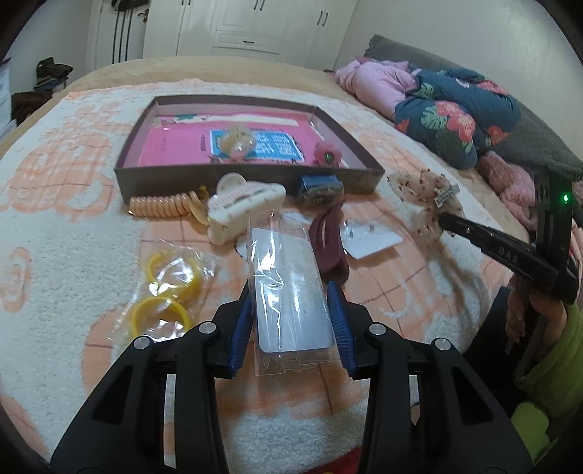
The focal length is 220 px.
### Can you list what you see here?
A tray, assorted small objects, black grippers, cushions, a patterned tabletop

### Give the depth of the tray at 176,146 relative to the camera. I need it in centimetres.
approximately 24.6 cm

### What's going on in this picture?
A black gripper reaches over a pale patterned tabletop scattered with small objects beside a dark-rimmed tray, while another gripper holds something at the right.

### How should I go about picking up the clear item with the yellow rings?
Grip it gently by an edge and lift slowly, since it looks thin and easy to crush.

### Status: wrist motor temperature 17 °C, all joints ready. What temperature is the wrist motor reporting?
17 °C

